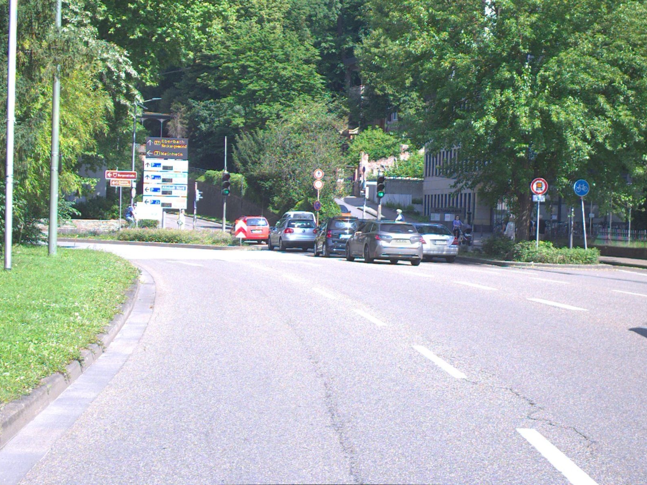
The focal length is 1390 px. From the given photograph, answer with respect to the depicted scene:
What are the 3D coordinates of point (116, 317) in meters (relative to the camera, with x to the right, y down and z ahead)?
(-2.61, 0.93, 17.47)

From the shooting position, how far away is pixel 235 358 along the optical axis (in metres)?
14.3

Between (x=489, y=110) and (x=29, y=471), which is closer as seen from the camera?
(x=29, y=471)

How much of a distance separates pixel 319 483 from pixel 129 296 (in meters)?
13.9

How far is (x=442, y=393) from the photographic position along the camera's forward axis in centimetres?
1170

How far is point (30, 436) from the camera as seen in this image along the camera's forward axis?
9.29 meters

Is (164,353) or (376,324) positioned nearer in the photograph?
(164,353)

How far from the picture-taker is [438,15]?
5056 cm

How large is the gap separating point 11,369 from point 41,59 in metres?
21.1

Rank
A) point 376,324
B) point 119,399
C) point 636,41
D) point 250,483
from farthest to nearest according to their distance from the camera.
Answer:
point 636,41 > point 376,324 > point 119,399 > point 250,483

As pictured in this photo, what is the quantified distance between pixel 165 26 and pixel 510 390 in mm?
70089

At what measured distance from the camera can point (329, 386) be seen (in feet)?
39.6

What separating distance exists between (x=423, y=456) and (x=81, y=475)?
219 centimetres

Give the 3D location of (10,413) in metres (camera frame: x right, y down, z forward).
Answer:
(-2.12, 1.15, 9.37)

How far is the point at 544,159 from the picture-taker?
52.7 metres

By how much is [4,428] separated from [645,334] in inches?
425

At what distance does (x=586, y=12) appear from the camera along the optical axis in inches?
1900

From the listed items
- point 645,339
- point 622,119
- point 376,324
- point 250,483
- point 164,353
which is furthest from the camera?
point 622,119

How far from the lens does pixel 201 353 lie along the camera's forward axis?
14575 millimetres

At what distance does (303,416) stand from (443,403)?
136 cm

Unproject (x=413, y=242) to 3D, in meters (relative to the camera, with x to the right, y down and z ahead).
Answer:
(2.84, 0.00, 43.54)

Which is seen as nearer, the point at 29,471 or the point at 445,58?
the point at 29,471

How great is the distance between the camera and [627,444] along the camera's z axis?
9229 mm
